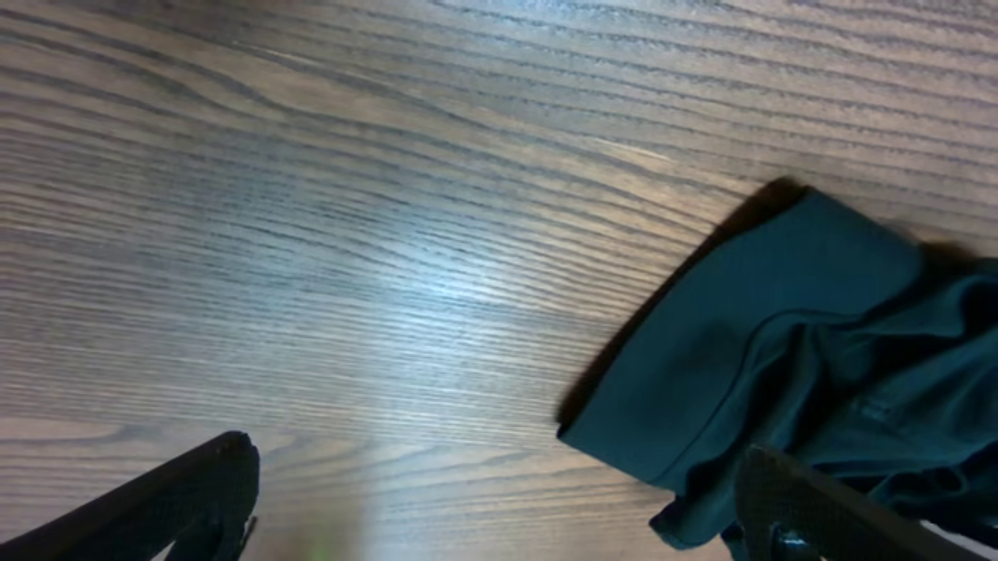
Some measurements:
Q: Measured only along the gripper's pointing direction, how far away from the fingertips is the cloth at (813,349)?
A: About 11.6 centimetres along the axis.
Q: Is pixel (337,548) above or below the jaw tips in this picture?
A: In the picture, pixel (337,548) is below the jaw tips.
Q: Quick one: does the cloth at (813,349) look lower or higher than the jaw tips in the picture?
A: The cloth at (813,349) is higher in the picture.
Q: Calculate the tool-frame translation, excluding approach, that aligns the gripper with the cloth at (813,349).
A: The sideways and vertical offset from the gripper's axis to the cloth at (813,349) is 13.8 centimetres to the right and 5.3 centimetres down.
